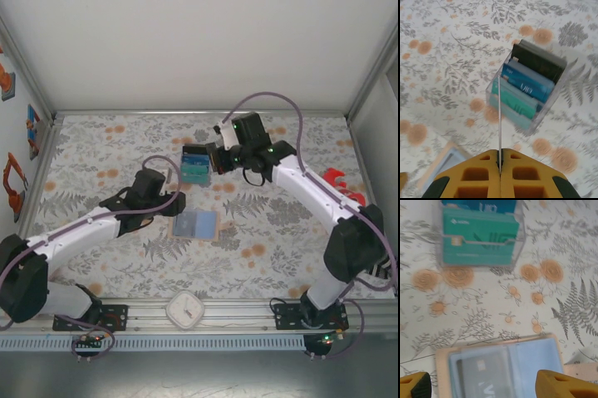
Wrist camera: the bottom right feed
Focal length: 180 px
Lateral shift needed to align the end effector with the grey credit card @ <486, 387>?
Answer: 0.2 in right.
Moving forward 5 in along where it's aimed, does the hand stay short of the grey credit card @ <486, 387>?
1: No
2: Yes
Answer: 1
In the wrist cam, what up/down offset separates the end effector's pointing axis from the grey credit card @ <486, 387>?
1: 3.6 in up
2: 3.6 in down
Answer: 2
